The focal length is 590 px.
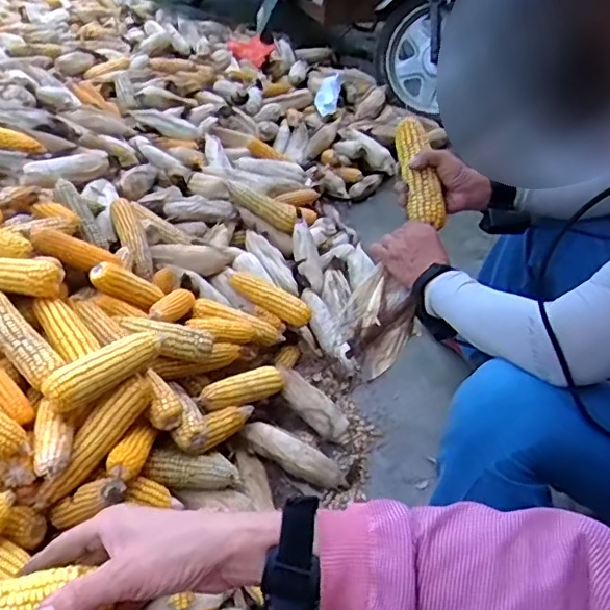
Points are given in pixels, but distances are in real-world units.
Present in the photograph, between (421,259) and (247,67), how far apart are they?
1694 mm

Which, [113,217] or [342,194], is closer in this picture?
[113,217]

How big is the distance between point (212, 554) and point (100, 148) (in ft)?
3.77

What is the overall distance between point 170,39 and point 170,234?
1.51 metres

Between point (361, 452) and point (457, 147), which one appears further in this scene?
point (457, 147)

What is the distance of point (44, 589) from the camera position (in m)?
0.37

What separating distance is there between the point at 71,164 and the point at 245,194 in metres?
0.38

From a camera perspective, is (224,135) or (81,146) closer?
(81,146)

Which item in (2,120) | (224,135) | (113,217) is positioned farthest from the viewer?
(224,135)

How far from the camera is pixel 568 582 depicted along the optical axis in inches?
13.39

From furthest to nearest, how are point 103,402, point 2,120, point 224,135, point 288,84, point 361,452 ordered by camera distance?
point 288,84 > point 224,135 > point 2,120 > point 361,452 > point 103,402

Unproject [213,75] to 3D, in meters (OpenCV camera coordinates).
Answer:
(-0.321, -0.810, 2.066)

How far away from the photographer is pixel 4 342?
80.4cm

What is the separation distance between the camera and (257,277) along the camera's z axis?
1202mm

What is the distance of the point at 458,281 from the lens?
70.5 centimetres

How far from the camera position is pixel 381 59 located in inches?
91.85

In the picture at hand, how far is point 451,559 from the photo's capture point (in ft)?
1.18

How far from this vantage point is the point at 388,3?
89.57 inches

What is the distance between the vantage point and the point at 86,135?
131.1cm

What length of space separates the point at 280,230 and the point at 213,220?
0.520ft

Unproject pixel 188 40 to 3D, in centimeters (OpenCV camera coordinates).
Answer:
(-47.1, -107.6, 237.8)

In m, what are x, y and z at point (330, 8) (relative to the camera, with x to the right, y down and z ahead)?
(0.100, -1.156, 2.284)

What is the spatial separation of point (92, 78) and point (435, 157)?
1.34 metres
